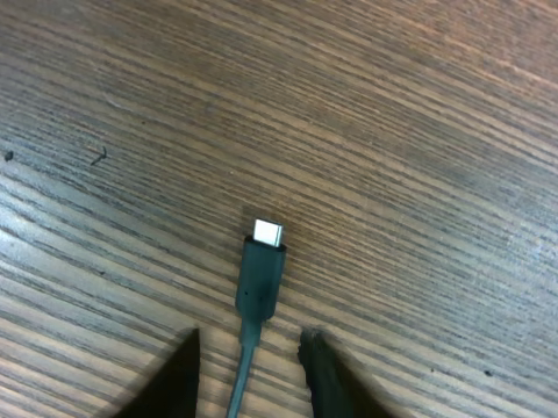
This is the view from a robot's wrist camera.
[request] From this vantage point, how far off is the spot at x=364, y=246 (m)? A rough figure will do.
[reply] 0.11 metres.
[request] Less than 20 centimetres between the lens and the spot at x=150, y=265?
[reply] Yes.
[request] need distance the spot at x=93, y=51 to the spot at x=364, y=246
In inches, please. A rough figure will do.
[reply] 4 inches.
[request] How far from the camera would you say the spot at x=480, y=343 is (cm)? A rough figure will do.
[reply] 12 centimetres.
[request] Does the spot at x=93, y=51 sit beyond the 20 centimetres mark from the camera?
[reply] No.
